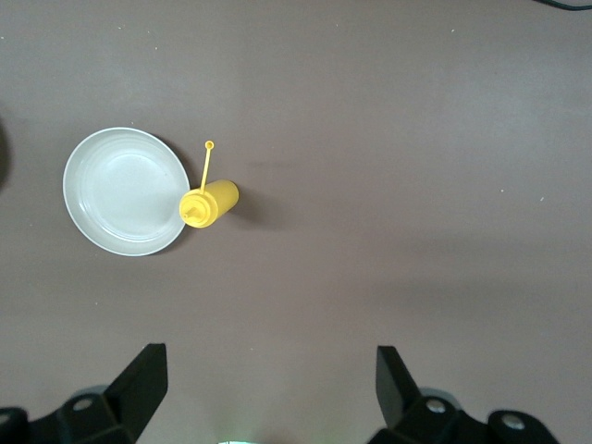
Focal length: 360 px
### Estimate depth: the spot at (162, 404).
about 65.5 cm

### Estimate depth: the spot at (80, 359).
about 63.9 cm

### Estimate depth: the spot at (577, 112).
about 52.7 cm

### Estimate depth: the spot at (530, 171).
about 54.7 cm

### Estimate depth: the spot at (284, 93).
about 53.3 cm

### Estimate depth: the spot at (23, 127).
about 55.6 cm

